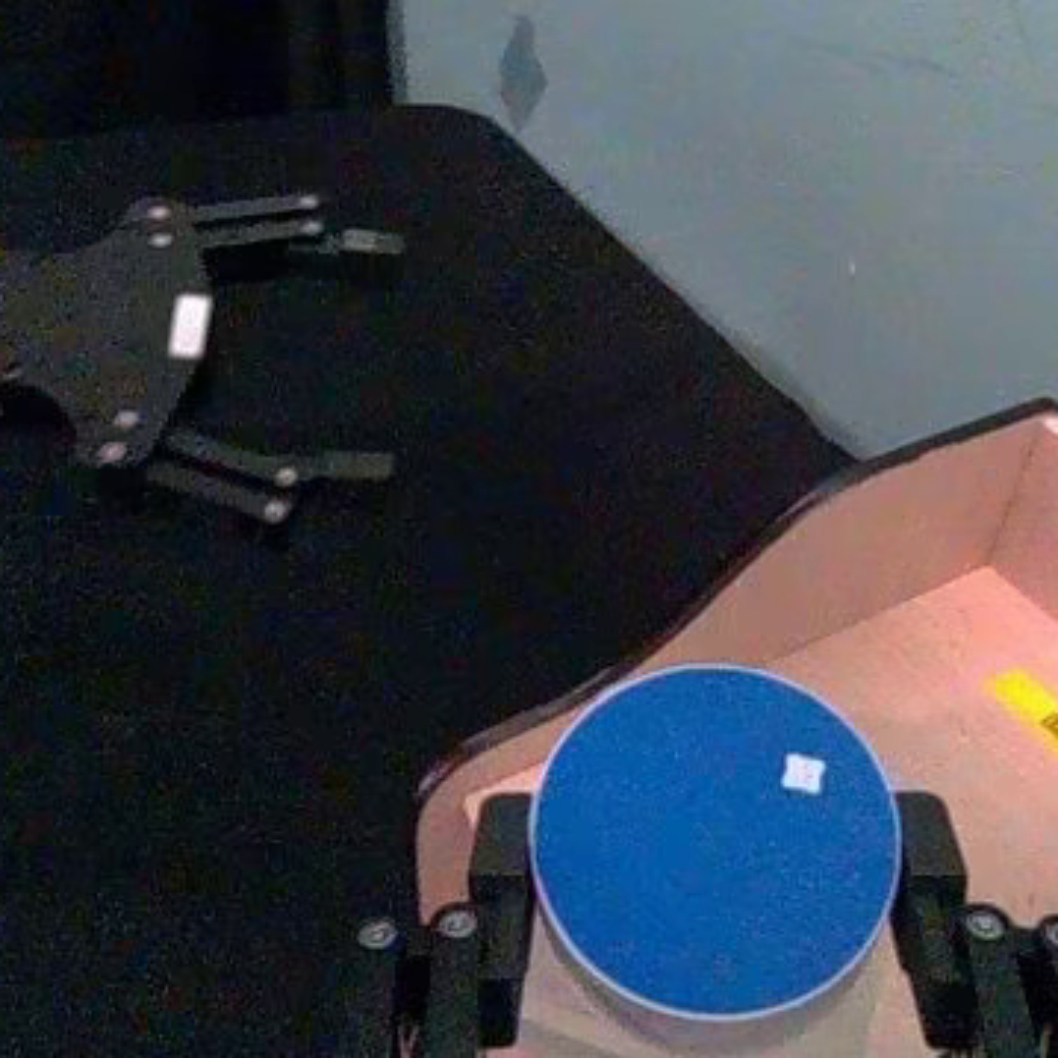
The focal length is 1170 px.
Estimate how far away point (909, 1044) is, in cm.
22.6
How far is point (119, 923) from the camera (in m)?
0.315
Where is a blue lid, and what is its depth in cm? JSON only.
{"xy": [714, 835], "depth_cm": 15.0}
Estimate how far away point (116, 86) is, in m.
0.818
